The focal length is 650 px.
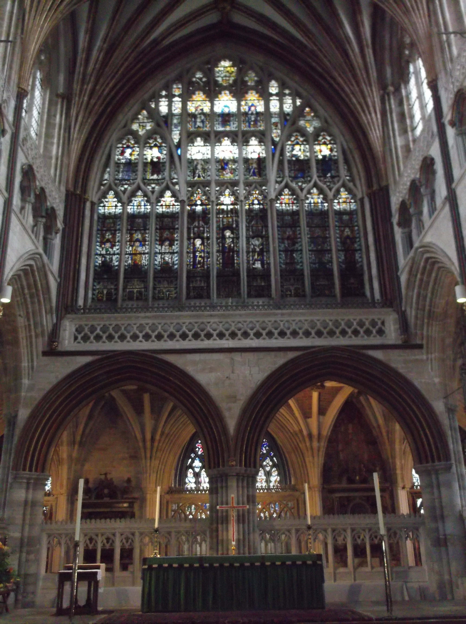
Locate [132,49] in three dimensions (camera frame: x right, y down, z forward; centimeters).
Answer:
(-285, -741, 1838)

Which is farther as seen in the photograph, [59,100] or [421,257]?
[59,100]

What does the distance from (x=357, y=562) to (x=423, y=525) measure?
508cm

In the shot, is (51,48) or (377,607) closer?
(377,607)

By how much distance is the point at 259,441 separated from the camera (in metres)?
14.3

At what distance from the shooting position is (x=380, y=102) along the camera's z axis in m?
17.2

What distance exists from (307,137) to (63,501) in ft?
41.8

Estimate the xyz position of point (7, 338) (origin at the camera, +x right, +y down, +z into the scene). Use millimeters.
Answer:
(-5017, 596, 14508)

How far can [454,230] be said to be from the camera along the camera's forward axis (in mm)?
12047

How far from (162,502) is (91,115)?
37.3 feet

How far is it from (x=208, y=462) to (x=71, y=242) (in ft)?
21.6

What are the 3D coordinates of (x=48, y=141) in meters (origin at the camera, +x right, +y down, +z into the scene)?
(-4.68, -4.33, 16.52)

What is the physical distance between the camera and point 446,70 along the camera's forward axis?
1291 centimetres

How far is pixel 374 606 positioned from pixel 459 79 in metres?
9.62

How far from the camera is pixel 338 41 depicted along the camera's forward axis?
59.4ft

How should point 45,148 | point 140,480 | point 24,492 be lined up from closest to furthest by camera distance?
1. point 24,492
2. point 45,148
3. point 140,480

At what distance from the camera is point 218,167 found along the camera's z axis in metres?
18.5

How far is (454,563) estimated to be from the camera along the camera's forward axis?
12906mm

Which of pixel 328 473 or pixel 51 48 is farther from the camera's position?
pixel 328 473

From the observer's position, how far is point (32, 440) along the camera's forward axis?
14.1 metres

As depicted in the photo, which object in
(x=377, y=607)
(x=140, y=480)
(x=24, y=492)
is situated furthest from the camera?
(x=140, y=480)

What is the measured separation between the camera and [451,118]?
1241cm

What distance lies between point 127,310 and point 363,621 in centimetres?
953
